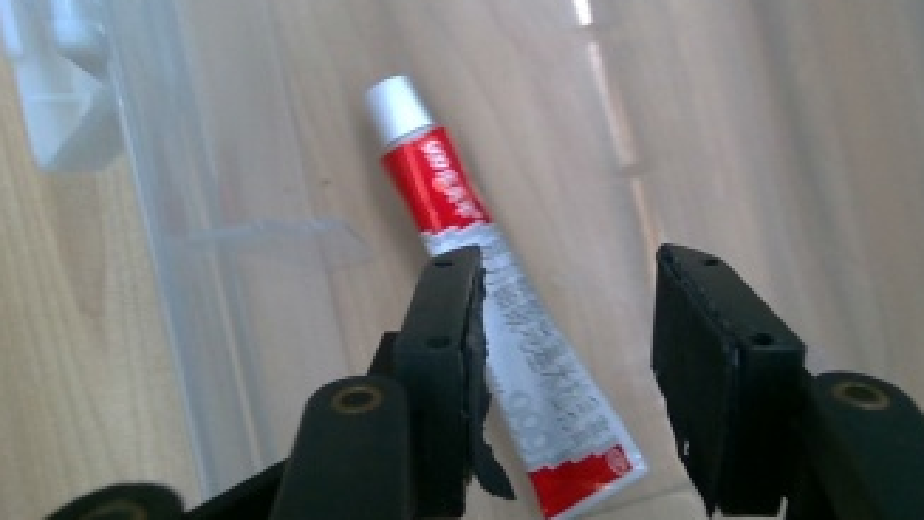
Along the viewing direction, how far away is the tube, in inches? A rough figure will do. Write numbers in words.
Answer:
Seven inches
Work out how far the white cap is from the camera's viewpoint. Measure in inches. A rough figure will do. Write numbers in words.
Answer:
Seven inches
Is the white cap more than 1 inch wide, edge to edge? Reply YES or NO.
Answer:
NO
